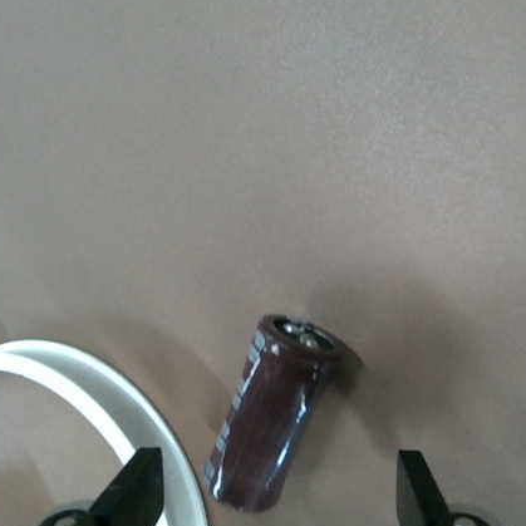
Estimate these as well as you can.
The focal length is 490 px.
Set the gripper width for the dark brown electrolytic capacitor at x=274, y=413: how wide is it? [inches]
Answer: My estimate is 1.0 in.
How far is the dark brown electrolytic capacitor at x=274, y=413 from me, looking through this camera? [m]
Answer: It's roughly 0.152 m from the lens.
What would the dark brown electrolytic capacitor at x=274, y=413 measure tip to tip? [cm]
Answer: My estimate is 6.5 cm.
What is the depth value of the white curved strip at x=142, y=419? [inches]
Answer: I'd estimate 7.6 in.
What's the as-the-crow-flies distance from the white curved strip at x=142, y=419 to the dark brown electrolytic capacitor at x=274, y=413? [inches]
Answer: Close to 2.7 in.
